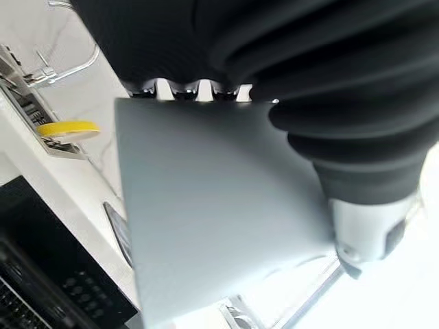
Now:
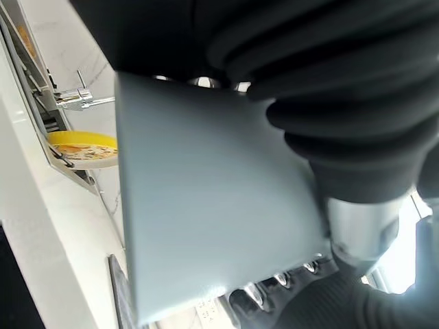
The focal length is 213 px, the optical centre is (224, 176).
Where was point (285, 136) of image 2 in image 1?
on the gripper
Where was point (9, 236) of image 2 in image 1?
[44, 201]
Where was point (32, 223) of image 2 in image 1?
[54, 193]
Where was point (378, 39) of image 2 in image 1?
on the gripper
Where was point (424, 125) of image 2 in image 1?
on the gripper
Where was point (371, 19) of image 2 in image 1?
on the gripper
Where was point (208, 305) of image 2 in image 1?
hidden
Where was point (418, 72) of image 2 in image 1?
on the gripper
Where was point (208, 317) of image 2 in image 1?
hidden
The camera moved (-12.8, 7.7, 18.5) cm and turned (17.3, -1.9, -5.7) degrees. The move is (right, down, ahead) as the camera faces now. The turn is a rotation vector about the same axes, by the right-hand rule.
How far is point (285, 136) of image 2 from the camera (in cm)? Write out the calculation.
Match in image 1: it moves with the camera, so can't triangulate
Estimated depth ≈ 7.5 cm
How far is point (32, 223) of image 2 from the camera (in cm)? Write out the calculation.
Match in image 1: (54, 193)
Lens distortion: small
Corrected for the turn = (54, 193) rotated by (-17.3, 1.9, 5.7) degrees = (52, 242)
Shift in x = 52 - 32 = 20 px
Pixels from centre = 52 - 224 = -172 px
Depth = (focal length · move right - pixels from centre · move ahead) / shift = (213 · (-12.8) - (-172) · 18.5) / 20 = (-2726.4 - (-3182)) / 20 = 455.6 / 20 = 22.8 cm
